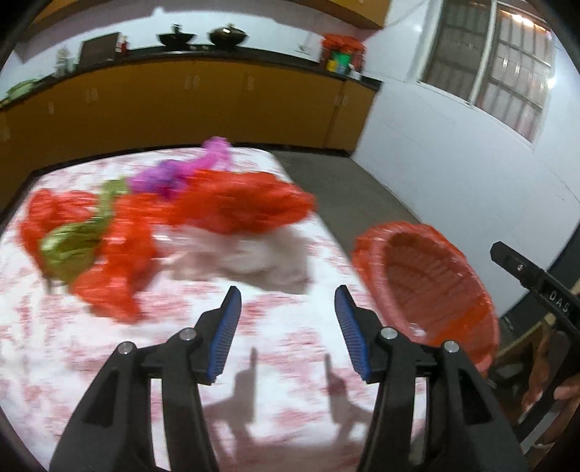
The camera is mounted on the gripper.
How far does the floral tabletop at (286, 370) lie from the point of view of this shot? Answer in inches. 6
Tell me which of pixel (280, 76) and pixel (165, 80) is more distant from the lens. pixel (280, 76)
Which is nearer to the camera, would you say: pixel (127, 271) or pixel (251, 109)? pixel (127, 271)
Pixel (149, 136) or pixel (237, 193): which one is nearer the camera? pixel (237, 193)
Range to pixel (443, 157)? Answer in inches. 47
